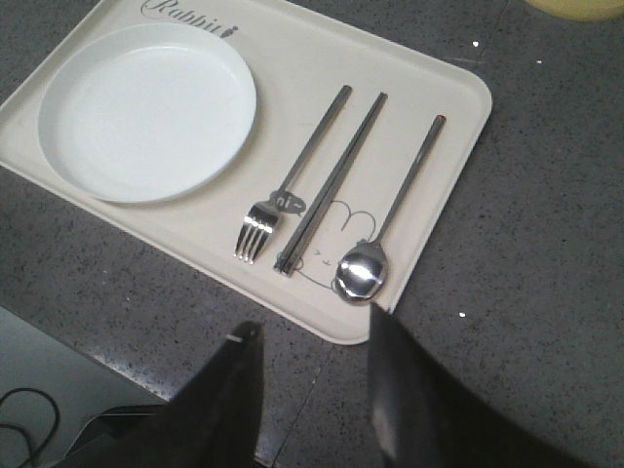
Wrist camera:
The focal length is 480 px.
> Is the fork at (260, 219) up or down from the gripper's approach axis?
down
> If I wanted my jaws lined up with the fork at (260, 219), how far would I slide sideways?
42 mm left
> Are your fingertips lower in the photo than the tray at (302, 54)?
yes
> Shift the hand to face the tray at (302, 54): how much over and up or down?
12 mm left and 61 mm up
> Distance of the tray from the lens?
447 mm
